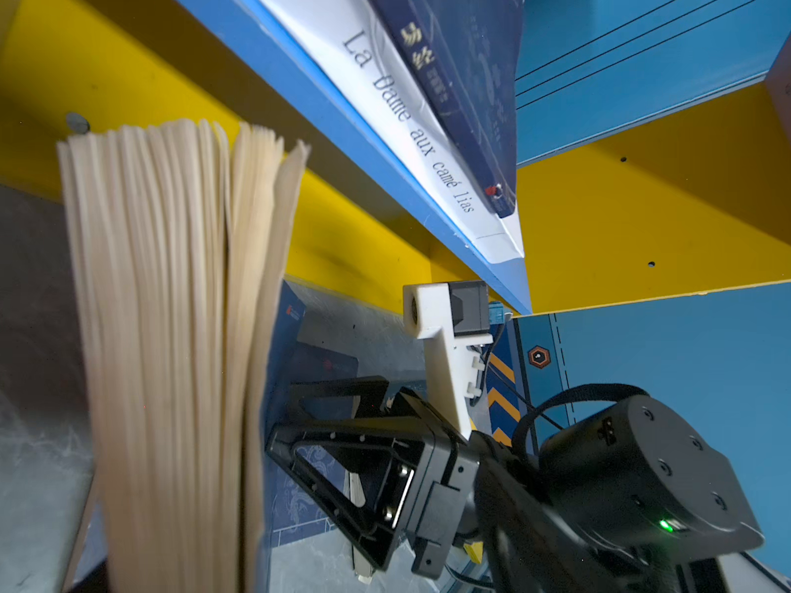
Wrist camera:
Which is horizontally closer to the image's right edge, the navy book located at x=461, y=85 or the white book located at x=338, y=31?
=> the navy book
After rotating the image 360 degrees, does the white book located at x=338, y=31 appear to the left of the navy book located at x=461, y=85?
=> yes
